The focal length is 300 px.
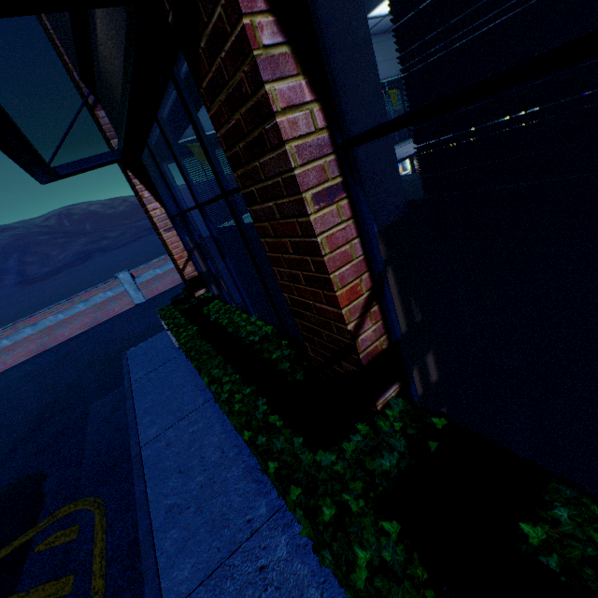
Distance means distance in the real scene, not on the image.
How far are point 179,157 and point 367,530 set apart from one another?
4.09 meters

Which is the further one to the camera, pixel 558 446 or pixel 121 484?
pixel 121 484

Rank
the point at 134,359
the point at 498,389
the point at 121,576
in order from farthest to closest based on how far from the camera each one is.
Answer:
the point at 134,359, the point at 121,576, the point at 498,389

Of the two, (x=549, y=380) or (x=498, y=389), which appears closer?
(x=549, y=380)

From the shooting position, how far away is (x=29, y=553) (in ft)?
11.6

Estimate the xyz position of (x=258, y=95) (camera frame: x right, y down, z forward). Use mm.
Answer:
(-183, -917, 1350)

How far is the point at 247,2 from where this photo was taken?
1191 millimetres

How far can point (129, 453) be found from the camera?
14.8 ft

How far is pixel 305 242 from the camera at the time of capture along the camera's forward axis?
1.66m

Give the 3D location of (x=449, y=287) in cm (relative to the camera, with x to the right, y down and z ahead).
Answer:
(96, -7, 191)

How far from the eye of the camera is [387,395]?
2053 millimetres

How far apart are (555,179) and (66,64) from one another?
22.5ft

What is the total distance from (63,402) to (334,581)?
750 cm

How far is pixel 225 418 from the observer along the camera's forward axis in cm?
425

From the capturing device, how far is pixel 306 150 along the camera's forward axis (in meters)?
1.43

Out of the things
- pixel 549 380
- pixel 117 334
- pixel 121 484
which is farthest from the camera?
pixel 117 334

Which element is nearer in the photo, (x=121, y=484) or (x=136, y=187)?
(x=121, y=484)

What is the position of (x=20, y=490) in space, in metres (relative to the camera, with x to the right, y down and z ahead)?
(-4.34, 2.97, 4.65)

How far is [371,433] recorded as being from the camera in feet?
6.27

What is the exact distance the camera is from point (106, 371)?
7734 mm

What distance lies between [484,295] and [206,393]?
4438 mm

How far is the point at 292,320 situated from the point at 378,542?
3206 mm

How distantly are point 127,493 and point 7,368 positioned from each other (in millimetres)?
11826
